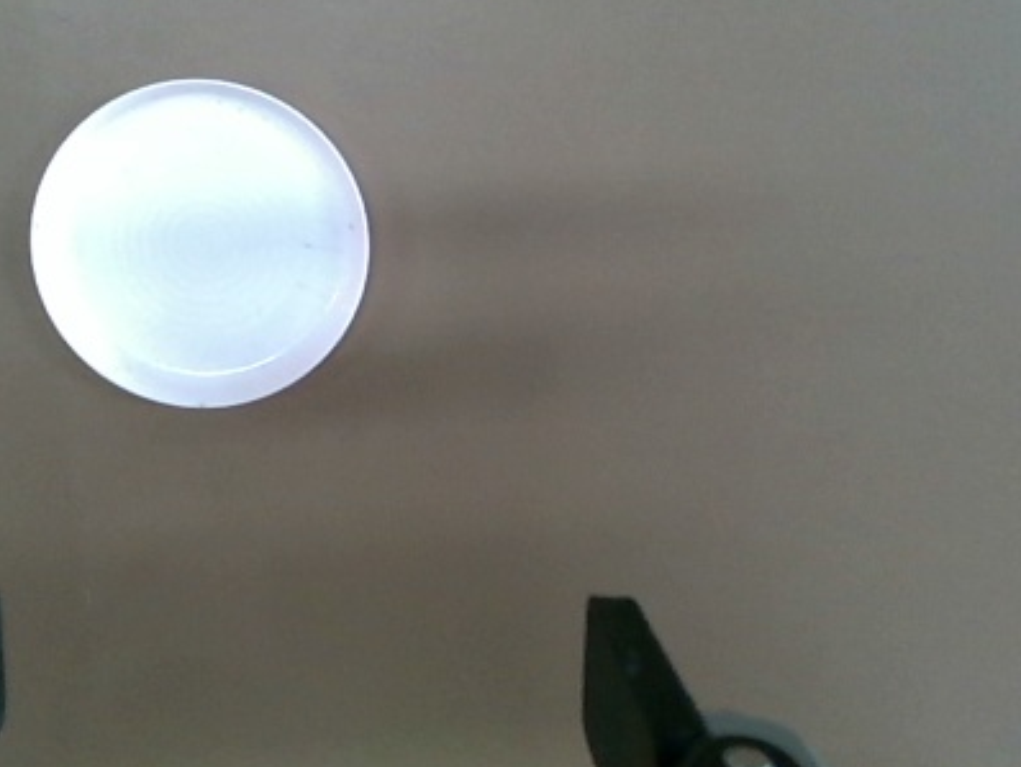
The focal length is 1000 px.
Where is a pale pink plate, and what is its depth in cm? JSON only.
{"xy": [201, 242], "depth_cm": 56.2}
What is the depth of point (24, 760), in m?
0.630
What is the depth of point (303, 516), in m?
0.603
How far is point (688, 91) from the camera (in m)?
0.559
